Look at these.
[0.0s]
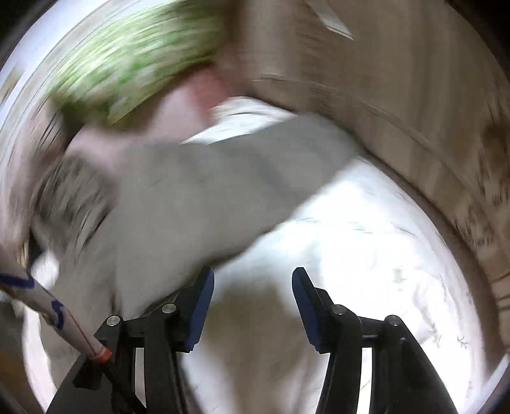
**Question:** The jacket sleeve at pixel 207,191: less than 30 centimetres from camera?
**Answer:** yes

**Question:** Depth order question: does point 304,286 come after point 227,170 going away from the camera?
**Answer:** no

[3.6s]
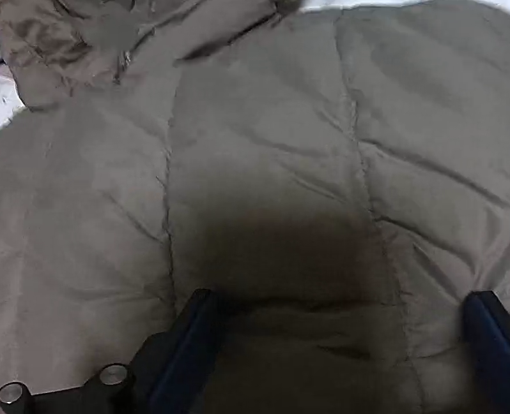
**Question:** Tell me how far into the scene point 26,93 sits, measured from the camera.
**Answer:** ~26.9 centimetres

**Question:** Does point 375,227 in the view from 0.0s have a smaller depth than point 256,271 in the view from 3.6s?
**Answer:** no

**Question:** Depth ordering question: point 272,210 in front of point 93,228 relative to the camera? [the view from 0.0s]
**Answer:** yes

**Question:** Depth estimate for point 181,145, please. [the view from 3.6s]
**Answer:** ~15.3 centimetres

